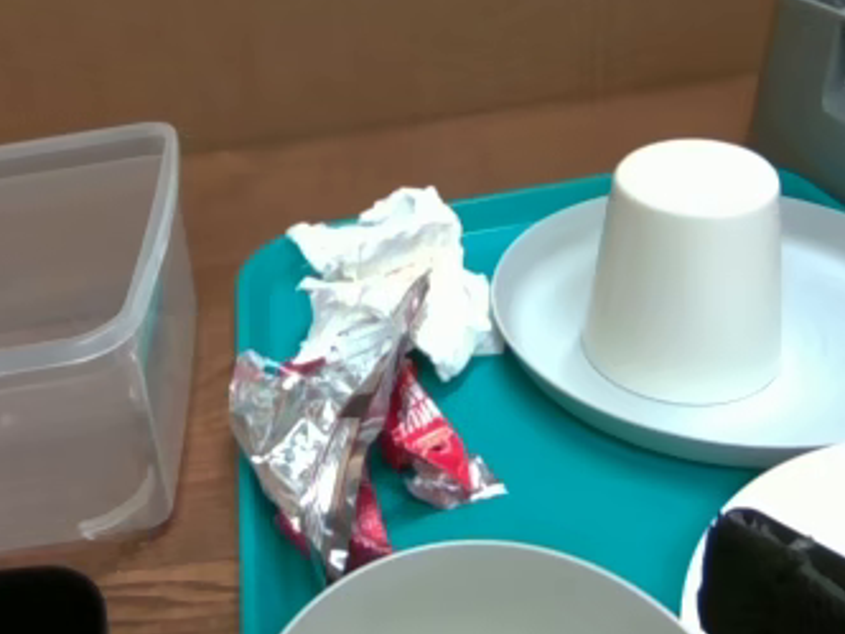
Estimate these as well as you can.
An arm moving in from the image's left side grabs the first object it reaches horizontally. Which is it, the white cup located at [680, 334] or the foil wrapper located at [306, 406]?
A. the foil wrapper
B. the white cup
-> A
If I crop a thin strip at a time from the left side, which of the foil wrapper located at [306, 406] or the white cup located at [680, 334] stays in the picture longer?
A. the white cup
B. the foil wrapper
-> A
